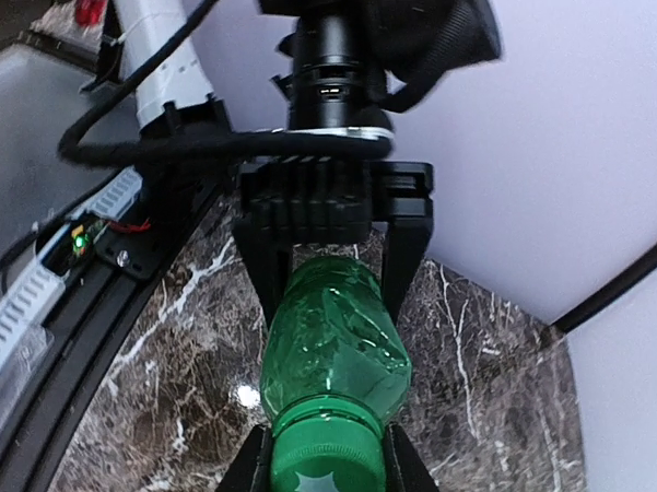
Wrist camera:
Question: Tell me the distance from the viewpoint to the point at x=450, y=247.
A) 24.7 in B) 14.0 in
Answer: A

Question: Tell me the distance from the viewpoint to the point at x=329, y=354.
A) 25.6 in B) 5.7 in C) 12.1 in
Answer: B

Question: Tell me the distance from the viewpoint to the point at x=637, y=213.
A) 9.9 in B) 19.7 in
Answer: B

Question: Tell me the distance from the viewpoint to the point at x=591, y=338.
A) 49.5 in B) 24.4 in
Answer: B

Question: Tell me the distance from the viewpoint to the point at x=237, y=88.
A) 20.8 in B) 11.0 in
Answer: A

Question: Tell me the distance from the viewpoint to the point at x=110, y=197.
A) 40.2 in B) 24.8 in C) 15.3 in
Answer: C

